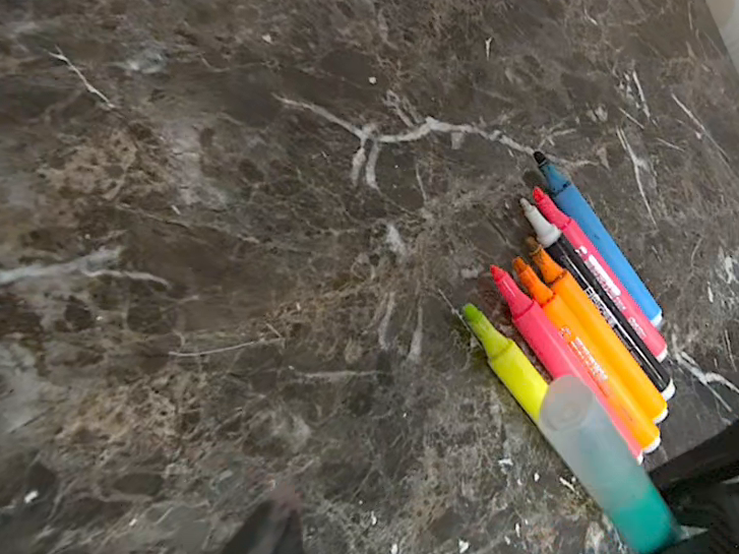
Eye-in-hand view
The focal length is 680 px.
sensor-to-pixel <220, 89> distance: 0.28 metres
sensor-to-pixel <611, 436> distance: 0.17 metres
sensor-to-pixel <266, 55> distance: 0.30 metres
sensor-to-pixel <352, 361> distance: 0.28 metres
sensor-to-pixel <382, 539> distance: 0.27 metres
sensor-to-pixel <303, 441> distance: 0.26 metres
